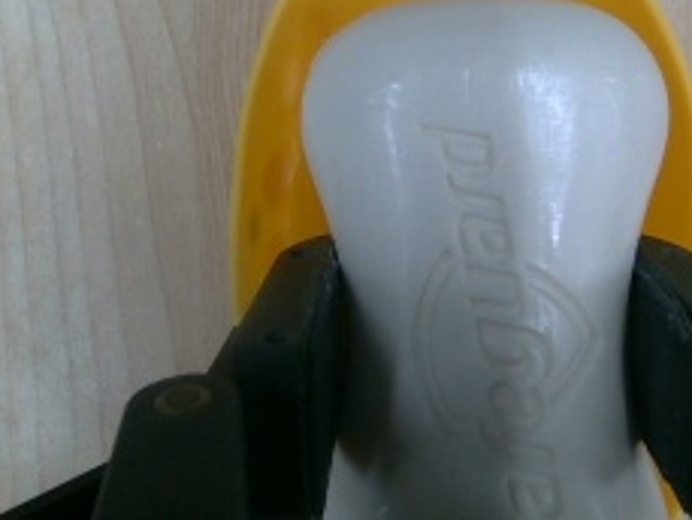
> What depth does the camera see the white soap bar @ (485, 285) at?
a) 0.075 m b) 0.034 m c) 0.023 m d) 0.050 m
a) 0.075 m
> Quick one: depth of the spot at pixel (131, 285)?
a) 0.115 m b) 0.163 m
b) 0.163 m
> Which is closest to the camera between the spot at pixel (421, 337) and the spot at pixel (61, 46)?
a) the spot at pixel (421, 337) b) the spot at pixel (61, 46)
a) the spot at pixel (421, 337)
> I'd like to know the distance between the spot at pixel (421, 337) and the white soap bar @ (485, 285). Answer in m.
0.010 m
